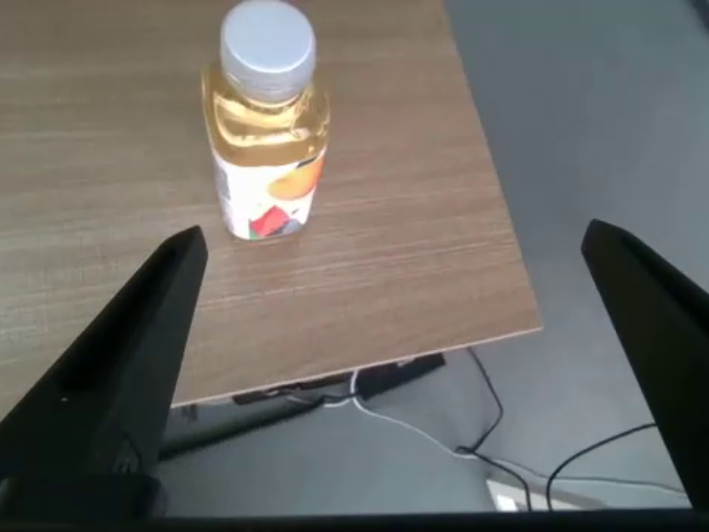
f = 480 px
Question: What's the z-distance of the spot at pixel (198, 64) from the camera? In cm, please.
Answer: About 38.7 centimetres.

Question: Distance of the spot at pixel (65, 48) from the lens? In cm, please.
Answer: About 36.2 centimetres.

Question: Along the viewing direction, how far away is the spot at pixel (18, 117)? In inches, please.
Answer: About 13.5 inches.

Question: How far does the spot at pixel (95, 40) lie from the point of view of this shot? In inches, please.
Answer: About 14.6 inches.

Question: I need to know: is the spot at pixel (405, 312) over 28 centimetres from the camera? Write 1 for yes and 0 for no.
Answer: 1

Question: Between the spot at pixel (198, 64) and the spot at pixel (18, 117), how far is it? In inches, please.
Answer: About 5.4 inches.

